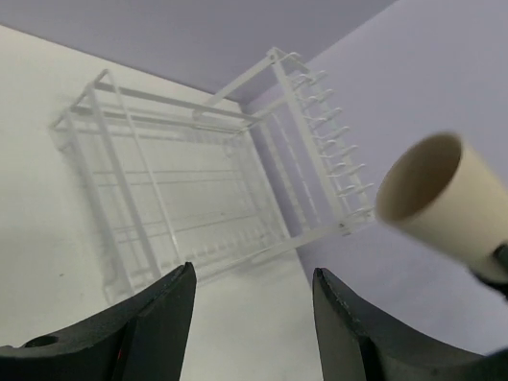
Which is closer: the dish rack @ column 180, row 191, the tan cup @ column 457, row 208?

The tan cup

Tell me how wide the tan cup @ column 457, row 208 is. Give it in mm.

72 mm

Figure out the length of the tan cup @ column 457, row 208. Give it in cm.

10.5 cm

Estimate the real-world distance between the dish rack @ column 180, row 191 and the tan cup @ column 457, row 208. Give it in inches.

19.0 in

